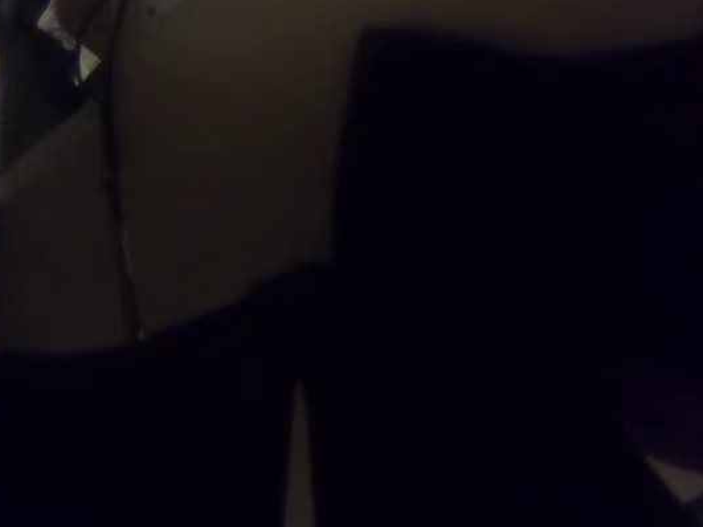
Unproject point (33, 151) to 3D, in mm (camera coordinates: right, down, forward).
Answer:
(-348, -109, 400)

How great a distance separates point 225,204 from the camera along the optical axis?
29.3 centimetres

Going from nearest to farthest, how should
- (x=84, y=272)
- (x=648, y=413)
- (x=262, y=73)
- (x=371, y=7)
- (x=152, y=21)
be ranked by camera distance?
1. (x=648, y=413)
2. (x=371, y=7)
3. (x=262, y=73)
4. (x=152, y=21)
5. (x=84, y=272)

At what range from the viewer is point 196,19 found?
0.299 m

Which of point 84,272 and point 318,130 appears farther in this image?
point 84,272

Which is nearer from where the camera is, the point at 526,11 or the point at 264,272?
the point at 526,11

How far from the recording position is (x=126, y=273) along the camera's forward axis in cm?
33.6

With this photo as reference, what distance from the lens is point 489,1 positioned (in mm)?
218

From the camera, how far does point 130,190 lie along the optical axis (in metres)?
0.332

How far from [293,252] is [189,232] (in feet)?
0.281

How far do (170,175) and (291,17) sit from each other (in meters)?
0.145

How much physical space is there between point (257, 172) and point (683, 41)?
27.2cm

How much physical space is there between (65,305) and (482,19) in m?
0.425

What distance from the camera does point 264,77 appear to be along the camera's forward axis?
27.7 cm

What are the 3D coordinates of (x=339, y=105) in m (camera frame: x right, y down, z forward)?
(-0.006, -0.093, 0.258)

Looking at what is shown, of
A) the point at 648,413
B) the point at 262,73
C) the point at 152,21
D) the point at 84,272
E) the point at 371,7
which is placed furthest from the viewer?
the point at 84,272

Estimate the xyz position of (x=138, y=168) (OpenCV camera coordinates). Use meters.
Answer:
(-0.169, -0.071, 0.327)

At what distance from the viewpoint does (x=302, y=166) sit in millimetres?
270

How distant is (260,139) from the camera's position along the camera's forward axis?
281mm

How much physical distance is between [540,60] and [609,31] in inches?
1.83

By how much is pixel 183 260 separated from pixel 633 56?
12.35 inches

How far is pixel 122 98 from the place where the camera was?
33.4 centimetres

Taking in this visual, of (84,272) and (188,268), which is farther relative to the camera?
(84,272)
